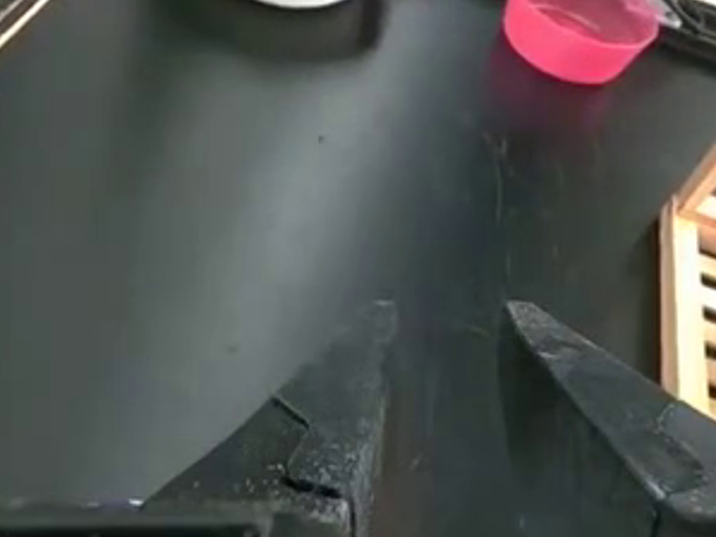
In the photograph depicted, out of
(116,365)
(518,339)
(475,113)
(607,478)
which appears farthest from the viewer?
(475,113)

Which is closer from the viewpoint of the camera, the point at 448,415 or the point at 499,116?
the point at 448,415

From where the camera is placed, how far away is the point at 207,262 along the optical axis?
1.310 feet

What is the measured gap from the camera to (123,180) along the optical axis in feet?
1.379

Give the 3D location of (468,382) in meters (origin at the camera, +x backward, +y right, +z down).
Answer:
(-0.390, 0.055, 0.056)

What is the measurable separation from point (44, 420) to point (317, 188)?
0.194m

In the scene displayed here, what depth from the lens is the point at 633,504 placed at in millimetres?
67

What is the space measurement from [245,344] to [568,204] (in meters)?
0.235

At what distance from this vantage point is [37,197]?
400 mm

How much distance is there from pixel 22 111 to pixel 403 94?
23.8cm

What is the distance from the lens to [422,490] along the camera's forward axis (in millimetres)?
348

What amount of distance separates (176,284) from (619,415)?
0.333m

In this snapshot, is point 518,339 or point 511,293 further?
point 511,293

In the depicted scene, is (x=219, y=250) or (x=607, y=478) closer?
(x=607, y=478)

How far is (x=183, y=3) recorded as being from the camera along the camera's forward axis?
1.755ft

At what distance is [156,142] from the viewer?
444 millimetres

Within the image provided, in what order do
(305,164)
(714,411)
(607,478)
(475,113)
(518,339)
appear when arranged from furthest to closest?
(475,113) > (305,164) > (714,411) > (518,339) > (607,478)

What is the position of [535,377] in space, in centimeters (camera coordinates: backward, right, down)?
(-9.0, 2.0, 1.2)

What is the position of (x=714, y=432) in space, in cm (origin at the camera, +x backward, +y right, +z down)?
(-7.0, 3.2, 1.5)

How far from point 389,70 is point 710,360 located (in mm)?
281

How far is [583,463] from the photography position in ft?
0.254

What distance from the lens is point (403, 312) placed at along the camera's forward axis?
40.8cm

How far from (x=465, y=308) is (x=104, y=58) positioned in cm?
26.8
